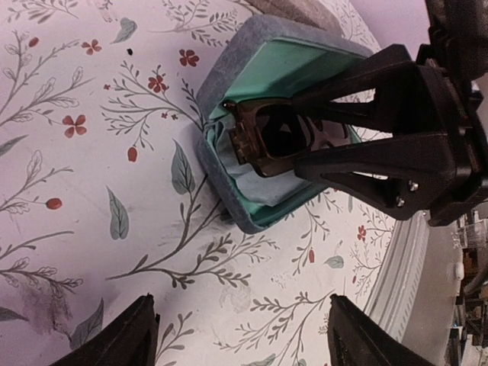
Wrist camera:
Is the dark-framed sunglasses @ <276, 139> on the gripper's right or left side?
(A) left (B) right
(B)
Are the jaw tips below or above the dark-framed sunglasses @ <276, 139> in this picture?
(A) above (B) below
(B)
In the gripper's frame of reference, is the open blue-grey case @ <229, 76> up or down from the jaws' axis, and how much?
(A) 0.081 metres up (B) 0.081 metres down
(A)
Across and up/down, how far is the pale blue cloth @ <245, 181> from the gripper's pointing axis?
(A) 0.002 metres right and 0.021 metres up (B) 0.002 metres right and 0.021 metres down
(A)
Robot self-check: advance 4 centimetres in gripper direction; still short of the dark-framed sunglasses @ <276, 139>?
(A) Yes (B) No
(A)
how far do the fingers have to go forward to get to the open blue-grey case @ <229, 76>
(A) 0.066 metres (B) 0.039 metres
(A)
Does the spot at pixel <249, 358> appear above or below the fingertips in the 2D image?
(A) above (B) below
(B)
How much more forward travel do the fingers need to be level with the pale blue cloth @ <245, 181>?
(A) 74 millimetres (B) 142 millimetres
(A)
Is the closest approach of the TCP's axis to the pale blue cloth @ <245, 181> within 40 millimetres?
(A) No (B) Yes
(B)
